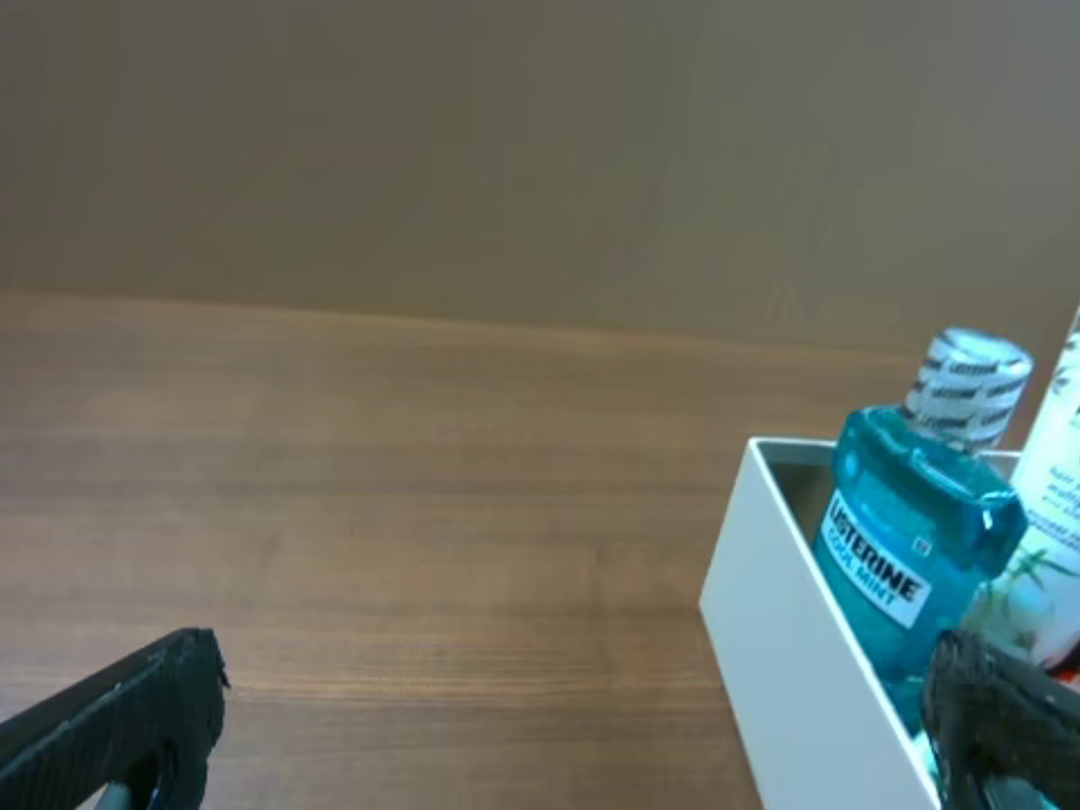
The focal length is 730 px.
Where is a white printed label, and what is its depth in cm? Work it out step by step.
Position in the image: (887, 583)
Endpoints: (825, 517), (920, 613)
Apparent size = √((920 - 825)² + (613 - 517)²) = 135 px
Actual size ≈ 5.2 cm
Depth = focal length · actual size / apparent size = 730 · 5.2 / 135 = 28.1 cm
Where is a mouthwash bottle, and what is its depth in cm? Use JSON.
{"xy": [923, 525], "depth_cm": 25.2}
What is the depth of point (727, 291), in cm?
63.1
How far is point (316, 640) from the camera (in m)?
0.322
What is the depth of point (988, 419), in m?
0.243
